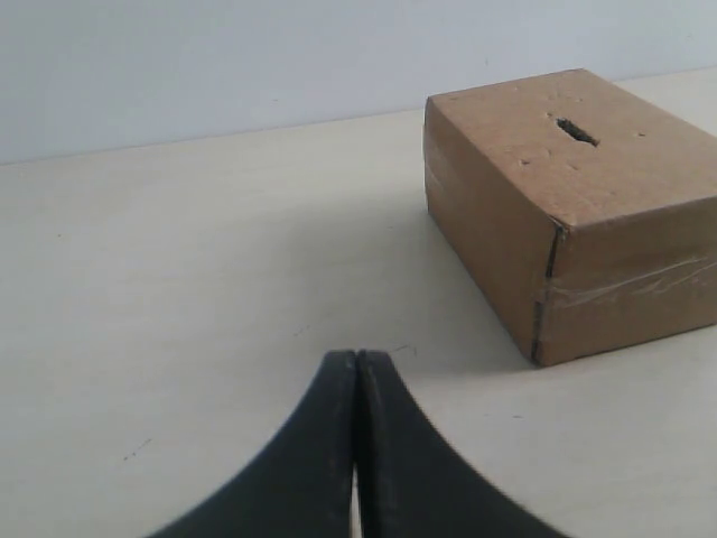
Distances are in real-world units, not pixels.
The straight-line distance between the point at (55, 414) and the point at (303, 390) is 151 millimeters.
The estimated depth of the point at (715, 148) from the camera is 319 millimeters.
In this image, the depth of the point at (705, 388) is roughly 310 millimeters.
The point at (55, 414) sits 339 millimeters from the camera.
The scene depth at the point at (303, 390) is 336 millimeters.
The depth of the point at (115, 350) is 380 millimeters.
